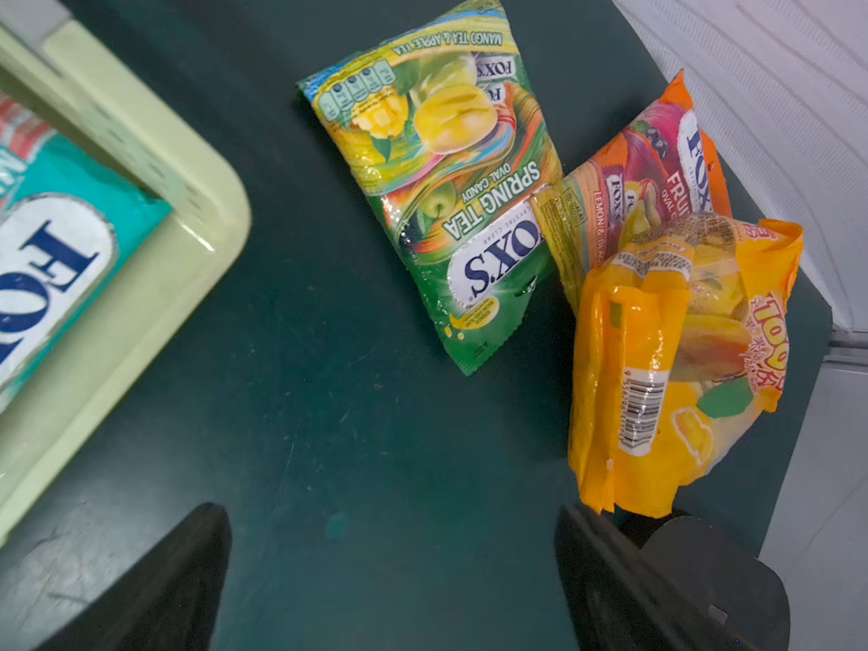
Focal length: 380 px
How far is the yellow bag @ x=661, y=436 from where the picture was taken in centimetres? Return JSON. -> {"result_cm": 21.4}
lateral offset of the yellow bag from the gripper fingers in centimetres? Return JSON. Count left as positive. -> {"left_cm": -15.5}
